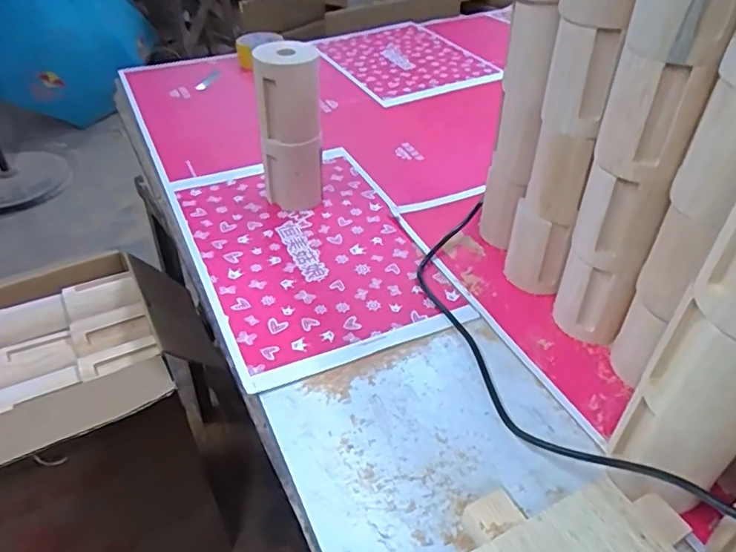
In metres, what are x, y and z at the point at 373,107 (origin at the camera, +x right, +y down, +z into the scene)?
(0.011, -0.331, 1.110)

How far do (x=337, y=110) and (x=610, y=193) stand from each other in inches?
27.17

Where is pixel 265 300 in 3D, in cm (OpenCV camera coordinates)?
(-11.4, 2.8, 63.1)

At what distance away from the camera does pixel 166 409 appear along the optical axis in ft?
2.838

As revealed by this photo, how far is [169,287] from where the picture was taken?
92.3 cm

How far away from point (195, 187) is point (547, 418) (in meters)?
0.580

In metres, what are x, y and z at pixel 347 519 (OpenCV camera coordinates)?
(-0.016, 0.195, 0.451)

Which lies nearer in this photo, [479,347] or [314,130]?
[479,347]

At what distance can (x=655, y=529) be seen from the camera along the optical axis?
41.7 cm

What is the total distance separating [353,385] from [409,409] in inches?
2.38

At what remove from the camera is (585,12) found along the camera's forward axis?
18.72 inches

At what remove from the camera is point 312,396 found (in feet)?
1.772

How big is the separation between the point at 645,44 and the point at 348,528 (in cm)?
43.5

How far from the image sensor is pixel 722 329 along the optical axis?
338mm

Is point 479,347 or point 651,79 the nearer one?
point 651,79

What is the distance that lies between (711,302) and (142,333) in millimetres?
710

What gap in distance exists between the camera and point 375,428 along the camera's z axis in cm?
51.5

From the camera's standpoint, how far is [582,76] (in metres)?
0.501

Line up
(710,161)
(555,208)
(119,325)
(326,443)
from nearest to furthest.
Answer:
(710,161), (326,443), (555,208), (119,325)

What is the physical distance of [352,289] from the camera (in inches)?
25.84

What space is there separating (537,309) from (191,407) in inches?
39.96

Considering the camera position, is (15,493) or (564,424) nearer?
(564,424)

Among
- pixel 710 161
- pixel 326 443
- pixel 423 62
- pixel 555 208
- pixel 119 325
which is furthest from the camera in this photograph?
pixel 423 62
